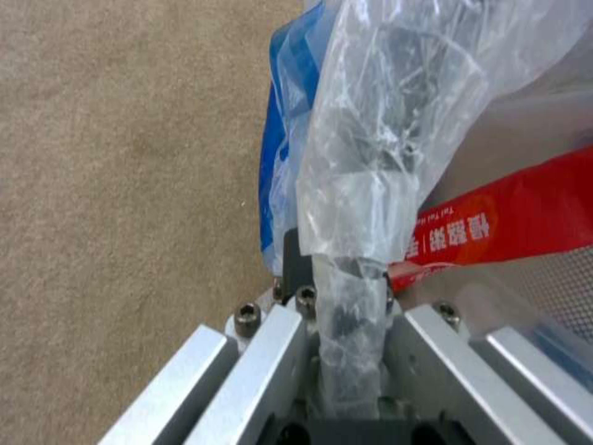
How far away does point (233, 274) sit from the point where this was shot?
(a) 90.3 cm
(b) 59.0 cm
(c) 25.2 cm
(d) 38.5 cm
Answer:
(d) 38.5 cm
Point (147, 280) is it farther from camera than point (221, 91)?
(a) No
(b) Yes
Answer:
(a) No
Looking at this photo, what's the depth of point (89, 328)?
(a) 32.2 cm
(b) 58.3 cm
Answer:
(a) 32.2 cm
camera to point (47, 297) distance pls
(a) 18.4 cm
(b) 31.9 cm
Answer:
(b) 31.9 cm
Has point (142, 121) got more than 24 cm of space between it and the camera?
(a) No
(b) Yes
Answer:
(b) Yes
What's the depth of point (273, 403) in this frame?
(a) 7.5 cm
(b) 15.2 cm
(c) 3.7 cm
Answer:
(a) 7.5 cm
